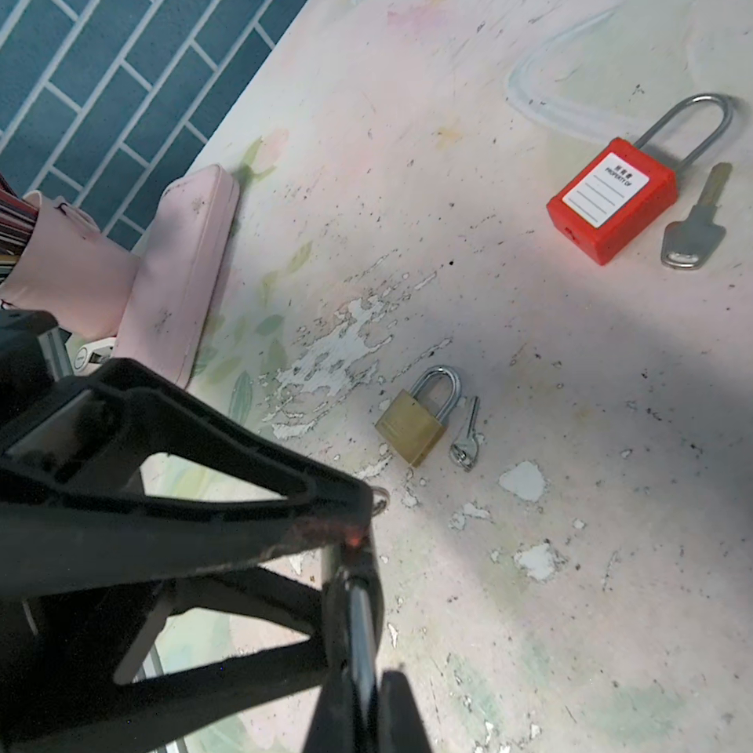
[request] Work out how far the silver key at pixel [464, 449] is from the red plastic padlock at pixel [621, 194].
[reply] 13.9 cm or so.
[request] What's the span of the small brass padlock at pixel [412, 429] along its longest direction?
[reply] About 5.4 cm, I think.
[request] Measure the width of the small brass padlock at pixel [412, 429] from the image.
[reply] The small brass padlock at pixel [412, 429]: about 3.2 cm.
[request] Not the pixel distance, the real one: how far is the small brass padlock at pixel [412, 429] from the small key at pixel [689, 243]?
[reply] Looks like 15.7 cm.
